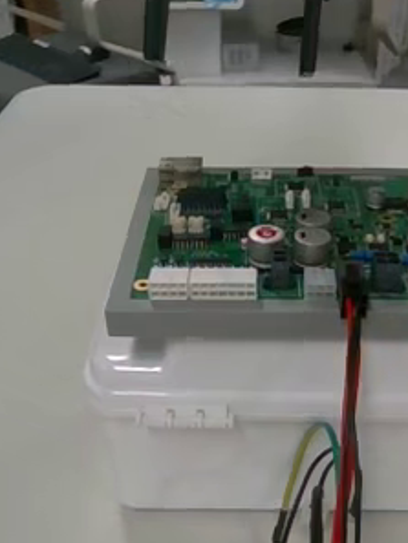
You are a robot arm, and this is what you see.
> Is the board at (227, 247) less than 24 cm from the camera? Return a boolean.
false
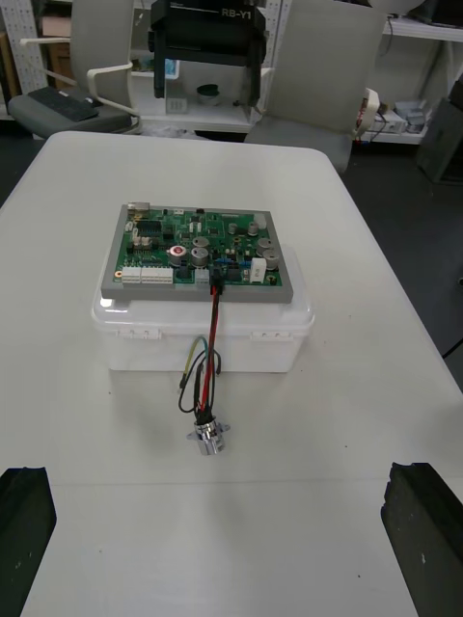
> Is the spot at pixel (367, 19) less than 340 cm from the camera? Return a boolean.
true
